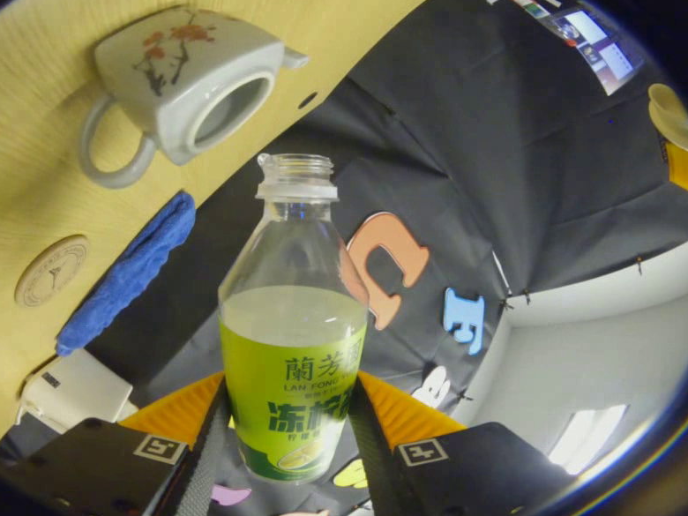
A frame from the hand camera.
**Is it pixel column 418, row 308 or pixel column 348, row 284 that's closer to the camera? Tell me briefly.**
Should be pixel column 348, row 284.

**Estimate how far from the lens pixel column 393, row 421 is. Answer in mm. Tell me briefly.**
91mm.

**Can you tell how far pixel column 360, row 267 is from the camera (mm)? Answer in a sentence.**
I'd estimate 830mm.

